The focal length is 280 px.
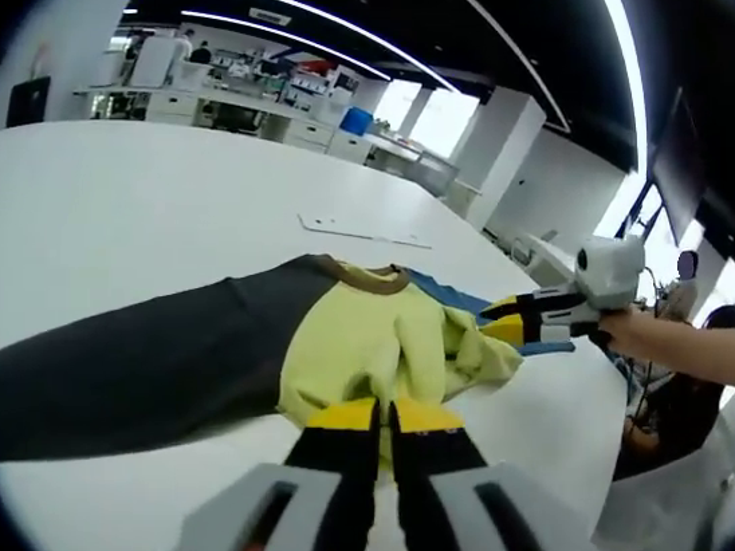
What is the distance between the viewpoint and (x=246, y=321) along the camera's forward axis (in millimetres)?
231

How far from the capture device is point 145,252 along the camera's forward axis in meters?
0.236

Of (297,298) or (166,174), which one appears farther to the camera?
(166,174)

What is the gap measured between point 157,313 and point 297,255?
0.653 ft

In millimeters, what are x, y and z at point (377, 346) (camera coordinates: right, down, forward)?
(10, 70, 276)

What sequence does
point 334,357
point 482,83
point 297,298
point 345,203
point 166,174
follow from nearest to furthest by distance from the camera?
point 334,357, point 297,298, point 166,174, point 345,203, point 482,83

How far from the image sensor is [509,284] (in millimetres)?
644

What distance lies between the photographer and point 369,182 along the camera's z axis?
0.855 meters

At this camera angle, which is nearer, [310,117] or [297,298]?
[297,298]

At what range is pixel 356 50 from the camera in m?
5.355

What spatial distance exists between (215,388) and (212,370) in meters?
0.015

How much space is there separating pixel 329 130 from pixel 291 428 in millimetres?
2418

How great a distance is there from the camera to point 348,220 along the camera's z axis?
0.527m

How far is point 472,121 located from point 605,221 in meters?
3.207

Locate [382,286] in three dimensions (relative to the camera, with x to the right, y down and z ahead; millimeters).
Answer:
(20, 14, 368)

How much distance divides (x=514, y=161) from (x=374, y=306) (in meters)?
4.909

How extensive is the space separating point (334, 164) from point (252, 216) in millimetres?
584

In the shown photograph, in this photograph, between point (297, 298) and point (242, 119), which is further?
point (242, 119)

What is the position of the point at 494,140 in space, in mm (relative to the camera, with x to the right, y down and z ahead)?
(2034, -2225, 3907)

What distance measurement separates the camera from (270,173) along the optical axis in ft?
1.893

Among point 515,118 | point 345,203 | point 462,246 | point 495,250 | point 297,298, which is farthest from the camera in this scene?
point 515,118

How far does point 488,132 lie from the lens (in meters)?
3.986

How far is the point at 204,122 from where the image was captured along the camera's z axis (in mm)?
2328
